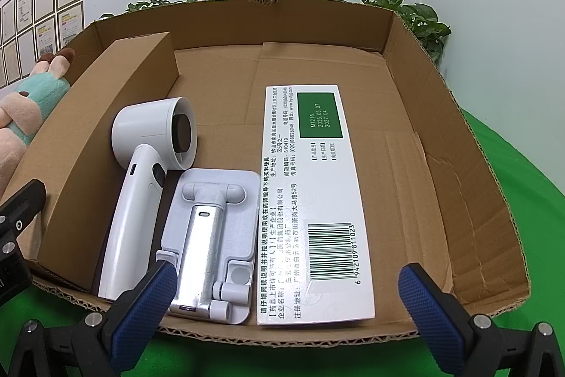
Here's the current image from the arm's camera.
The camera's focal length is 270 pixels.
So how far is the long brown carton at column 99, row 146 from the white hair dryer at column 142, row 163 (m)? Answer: Approx. 0.043m.
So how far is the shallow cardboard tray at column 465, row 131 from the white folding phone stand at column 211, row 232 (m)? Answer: Approx. 0.194m.
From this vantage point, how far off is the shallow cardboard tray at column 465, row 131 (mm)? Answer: Approx. 162mm.
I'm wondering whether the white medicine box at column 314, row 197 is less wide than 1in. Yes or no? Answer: No.
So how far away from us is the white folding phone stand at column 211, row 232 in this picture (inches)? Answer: Approx. 6.4in.
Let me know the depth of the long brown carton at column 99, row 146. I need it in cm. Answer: Approx. 16.4cm.
